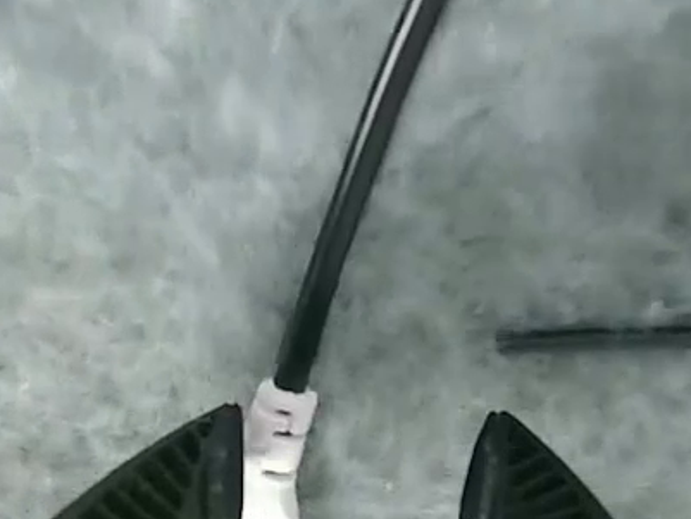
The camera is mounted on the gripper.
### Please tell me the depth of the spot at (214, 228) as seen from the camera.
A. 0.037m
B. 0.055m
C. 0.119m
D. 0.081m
C

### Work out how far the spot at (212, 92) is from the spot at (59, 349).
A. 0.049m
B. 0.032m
A

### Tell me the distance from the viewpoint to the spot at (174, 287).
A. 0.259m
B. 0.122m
B

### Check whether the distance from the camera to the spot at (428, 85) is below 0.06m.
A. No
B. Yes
A

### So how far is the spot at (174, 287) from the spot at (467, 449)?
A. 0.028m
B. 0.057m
B

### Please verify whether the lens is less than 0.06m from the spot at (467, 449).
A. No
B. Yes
A

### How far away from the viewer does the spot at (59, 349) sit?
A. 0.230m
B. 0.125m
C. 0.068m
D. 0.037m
B

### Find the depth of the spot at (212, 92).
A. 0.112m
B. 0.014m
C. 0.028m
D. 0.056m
A

